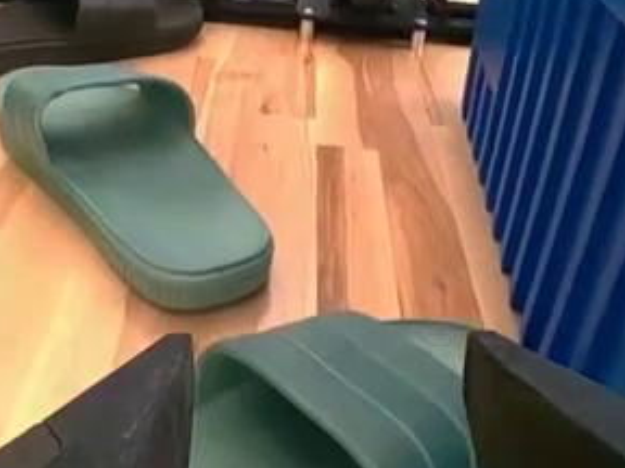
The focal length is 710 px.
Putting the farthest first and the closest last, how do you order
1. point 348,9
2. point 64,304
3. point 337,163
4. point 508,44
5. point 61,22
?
point 348,9
point 61,22
point 337,163
point 508,44
point 64,304

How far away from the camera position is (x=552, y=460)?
80mm

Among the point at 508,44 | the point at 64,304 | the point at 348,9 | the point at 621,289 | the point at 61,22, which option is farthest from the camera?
the point at 348,9

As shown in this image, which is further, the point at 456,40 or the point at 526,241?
the point at 456,40

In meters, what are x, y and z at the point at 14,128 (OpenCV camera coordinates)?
(-0.179, -0.063, 0.413)

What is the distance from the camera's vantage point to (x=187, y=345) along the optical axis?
0.333ft

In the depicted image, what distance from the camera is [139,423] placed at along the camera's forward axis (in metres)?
0.074

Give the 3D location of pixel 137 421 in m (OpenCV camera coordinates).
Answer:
(-0.019, 0.020, 0.074)

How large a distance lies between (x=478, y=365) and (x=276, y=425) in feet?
0.603

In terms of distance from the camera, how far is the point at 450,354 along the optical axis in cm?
28.7

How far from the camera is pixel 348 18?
66.4cm

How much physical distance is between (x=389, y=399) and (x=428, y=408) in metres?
0.014

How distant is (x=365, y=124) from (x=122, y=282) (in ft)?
0.818

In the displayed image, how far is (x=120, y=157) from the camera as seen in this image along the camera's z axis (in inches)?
16.29

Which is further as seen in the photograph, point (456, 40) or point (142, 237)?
point (456, 40)

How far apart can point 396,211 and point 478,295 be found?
0.279 ft

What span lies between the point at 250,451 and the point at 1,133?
293 millimetres

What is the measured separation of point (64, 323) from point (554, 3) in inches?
10.80

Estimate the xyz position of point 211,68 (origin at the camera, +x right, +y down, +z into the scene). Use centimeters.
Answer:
(-8.7, -14.1, 59.9)

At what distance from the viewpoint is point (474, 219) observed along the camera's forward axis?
453mm

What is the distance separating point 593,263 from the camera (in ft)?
0.895

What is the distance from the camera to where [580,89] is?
0.946ft
